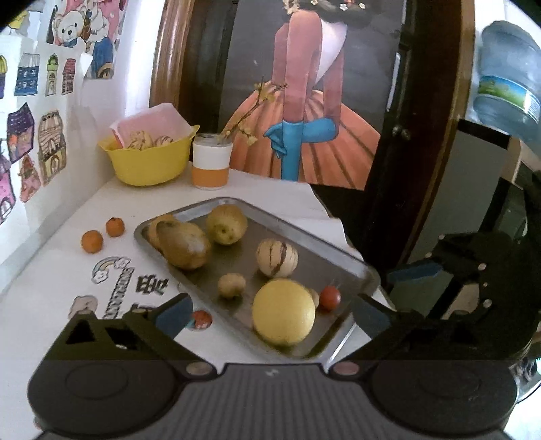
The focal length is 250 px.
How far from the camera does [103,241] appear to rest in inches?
11.62

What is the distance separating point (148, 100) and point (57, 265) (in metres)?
0.46

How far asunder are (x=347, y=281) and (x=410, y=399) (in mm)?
280

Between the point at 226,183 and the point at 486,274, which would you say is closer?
the point at 486,274

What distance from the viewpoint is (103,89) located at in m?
0.36

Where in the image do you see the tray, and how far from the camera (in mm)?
(367, 271), 317 mm

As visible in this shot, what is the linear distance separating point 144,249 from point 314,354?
0.24 meters

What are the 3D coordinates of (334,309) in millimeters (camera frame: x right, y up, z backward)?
(70, -83, -264)

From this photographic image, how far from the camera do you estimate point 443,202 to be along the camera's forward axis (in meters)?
0.68

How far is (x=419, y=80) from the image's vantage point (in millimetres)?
710

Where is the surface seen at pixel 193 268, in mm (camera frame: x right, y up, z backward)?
(-88, -38, -271)

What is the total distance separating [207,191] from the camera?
0.49m

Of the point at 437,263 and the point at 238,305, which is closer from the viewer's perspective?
the point at 437,263

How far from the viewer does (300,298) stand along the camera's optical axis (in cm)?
20.8

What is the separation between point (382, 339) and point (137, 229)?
1.099ft

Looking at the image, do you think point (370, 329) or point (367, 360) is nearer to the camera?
point (367, 360)

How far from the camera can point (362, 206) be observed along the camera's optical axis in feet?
3.30

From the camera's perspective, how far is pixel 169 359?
0.204 ft
